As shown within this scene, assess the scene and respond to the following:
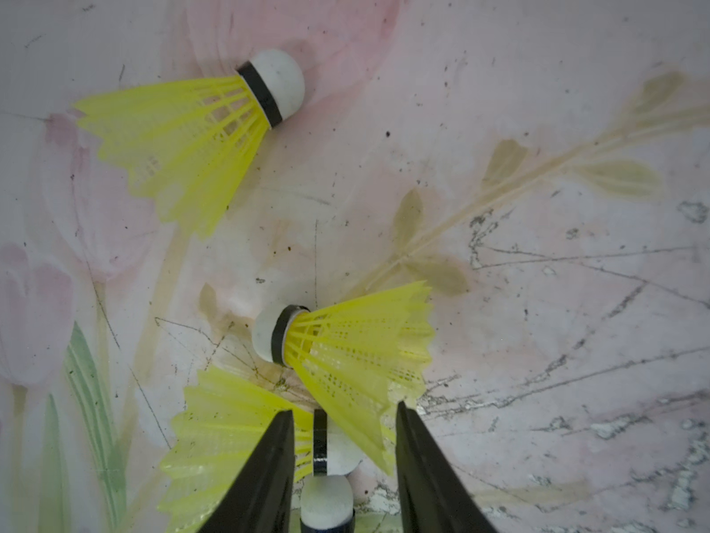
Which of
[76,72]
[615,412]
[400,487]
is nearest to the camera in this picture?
[400,487]

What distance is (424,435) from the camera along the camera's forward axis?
8.2 centimetres

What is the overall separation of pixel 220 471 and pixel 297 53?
0.172m

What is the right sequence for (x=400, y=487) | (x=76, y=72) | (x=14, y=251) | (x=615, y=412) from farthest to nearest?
(x=14, y=251)
(x=76, y=72)
(x=615, y=412)
(x=400, y=487)

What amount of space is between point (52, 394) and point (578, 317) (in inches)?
12.07

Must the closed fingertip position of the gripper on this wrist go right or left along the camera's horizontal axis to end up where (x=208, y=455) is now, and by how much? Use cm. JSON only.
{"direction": "left", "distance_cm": 5.4}

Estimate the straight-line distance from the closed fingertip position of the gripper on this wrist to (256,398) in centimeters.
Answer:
5.8

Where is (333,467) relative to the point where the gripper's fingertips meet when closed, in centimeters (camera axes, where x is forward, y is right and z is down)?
(3.6, -0.6, 3.4)

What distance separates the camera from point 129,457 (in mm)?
185

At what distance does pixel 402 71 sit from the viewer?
0.429ft

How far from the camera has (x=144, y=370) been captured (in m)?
0.175

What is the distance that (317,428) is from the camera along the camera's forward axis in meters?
0.134

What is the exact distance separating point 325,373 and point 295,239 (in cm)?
6.2

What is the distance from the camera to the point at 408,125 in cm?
13.3

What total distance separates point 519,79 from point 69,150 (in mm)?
239

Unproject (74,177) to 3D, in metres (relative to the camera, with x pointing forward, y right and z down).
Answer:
(0.169, -0.166, -0.049)

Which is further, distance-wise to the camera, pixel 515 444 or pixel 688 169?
pixel 515 444

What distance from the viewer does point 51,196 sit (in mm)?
174

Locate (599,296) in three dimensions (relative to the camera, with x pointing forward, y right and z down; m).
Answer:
(0.128, 0.101, 0.011)

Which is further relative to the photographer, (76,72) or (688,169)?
(76,72)

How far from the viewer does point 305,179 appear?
0.473ft

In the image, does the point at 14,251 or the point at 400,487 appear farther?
the point at 14,251

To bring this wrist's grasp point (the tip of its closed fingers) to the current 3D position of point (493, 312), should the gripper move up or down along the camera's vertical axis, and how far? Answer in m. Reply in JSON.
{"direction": "up", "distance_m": 0.029}

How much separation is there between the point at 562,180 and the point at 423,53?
7.7 centimetres

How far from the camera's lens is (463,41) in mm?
125

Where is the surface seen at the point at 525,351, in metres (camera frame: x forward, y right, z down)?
(0.136, 0.075, 0.035)

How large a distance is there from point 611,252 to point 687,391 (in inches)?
2.38
